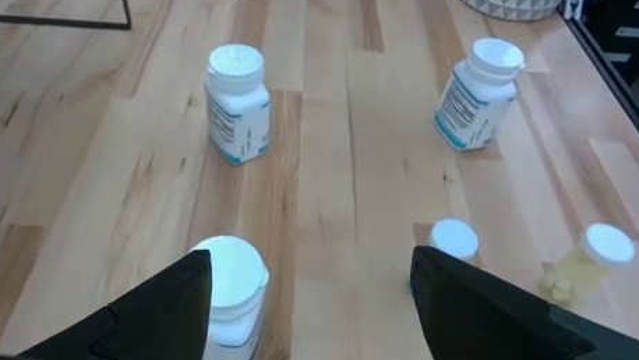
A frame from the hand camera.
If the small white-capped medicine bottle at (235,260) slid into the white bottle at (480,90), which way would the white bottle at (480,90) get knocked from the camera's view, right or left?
Right

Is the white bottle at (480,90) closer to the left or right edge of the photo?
Right

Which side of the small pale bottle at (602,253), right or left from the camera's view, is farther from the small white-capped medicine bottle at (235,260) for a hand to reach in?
Right

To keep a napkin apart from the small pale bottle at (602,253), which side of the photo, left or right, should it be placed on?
Left

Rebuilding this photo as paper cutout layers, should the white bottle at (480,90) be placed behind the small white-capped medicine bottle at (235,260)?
Yes

